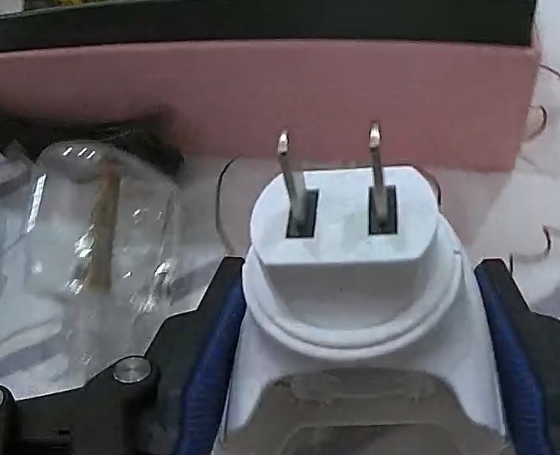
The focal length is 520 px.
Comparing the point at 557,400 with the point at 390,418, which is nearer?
the point at 557,400

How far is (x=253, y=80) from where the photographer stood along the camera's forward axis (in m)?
0.13

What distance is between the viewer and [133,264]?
127mm

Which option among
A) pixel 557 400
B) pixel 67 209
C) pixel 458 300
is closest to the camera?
pixel 557 400

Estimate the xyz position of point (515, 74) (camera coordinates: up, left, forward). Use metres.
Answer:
(0.035, -0.054, 0.107)

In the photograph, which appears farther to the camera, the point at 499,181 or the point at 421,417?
the point at 499,181

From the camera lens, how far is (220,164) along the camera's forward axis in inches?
6.32

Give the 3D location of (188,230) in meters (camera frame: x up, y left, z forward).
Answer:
(-0.001, 0.027, 0.151)

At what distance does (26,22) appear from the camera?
129mm

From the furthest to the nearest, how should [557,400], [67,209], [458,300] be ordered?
[67,209], [458,300], [557,400]

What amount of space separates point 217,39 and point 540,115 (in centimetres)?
10.1

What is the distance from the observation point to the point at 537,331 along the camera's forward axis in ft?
0.27

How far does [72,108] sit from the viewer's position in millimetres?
156

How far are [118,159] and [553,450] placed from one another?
0.12 metres

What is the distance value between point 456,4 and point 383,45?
0.02 metres

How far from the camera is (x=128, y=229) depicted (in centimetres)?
12.9

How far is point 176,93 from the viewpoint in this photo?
0.14m

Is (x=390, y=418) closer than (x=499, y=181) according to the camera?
Yes

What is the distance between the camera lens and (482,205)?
135mm

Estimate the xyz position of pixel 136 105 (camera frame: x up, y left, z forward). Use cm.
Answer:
(3.5, 4.4, 14.7)

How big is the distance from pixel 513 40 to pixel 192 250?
102mm

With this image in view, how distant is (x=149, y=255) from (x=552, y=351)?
0.10 m

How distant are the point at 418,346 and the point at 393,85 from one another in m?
0.07
